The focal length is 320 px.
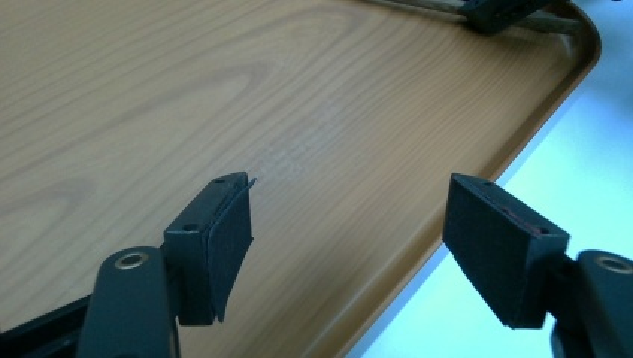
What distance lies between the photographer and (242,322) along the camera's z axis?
0.407 feet

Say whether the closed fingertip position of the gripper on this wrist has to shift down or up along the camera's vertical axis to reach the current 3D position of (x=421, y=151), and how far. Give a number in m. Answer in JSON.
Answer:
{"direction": "up", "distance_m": 0.020}

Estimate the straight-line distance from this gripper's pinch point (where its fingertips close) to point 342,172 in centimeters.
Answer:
4.1

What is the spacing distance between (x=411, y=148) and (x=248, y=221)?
98 millimetres

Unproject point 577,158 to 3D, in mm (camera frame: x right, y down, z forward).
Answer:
(139, -10, 170)

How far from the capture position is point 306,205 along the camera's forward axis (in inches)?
5.68

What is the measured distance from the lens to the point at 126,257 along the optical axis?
0.067 meters

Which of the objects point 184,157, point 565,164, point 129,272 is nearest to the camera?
point 129,272

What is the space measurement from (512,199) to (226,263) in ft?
0.238

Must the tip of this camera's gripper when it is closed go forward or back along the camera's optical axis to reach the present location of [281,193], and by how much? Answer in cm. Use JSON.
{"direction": "forward", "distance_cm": 3.3}

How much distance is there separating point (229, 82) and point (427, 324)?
0.145 metres

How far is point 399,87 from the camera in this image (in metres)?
0.174

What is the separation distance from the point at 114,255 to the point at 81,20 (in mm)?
166

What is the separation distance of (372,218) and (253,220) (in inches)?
2.07

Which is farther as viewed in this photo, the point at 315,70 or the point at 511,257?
the point at 315,70

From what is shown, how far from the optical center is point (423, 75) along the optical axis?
17.8 cm

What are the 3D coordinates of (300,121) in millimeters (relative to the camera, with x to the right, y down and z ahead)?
(-7, -28, 160)

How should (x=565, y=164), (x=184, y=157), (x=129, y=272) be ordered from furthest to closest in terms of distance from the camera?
(x=565, y=164) → (x=184, y=157) → (x=129, y=272)

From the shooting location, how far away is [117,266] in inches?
2.52

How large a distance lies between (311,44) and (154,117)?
0.298 feet

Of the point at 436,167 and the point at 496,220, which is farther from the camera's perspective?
the point at 436,167

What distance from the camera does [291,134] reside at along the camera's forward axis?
157 millimetres

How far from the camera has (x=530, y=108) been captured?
0.177 meters

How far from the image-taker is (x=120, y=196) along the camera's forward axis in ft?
0.454

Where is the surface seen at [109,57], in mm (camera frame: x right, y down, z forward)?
(-105, -62, 164)

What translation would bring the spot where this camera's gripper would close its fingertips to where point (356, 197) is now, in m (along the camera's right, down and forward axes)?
(0.008, 0.002, 0.035)
